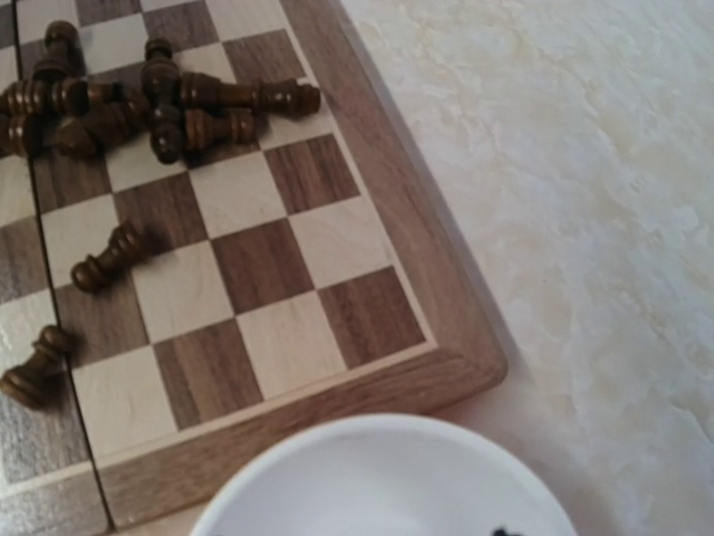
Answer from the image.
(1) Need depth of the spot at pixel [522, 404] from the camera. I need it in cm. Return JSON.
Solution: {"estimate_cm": 21.8}
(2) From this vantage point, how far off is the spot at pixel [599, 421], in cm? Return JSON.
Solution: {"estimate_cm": 21.9}
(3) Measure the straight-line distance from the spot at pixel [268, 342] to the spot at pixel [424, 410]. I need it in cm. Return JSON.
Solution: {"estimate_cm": 5.7}
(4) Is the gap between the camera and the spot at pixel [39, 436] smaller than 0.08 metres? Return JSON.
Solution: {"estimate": false}
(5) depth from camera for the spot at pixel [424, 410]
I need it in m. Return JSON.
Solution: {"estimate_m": 0.188}
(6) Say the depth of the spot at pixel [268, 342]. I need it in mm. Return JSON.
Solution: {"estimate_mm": 190}
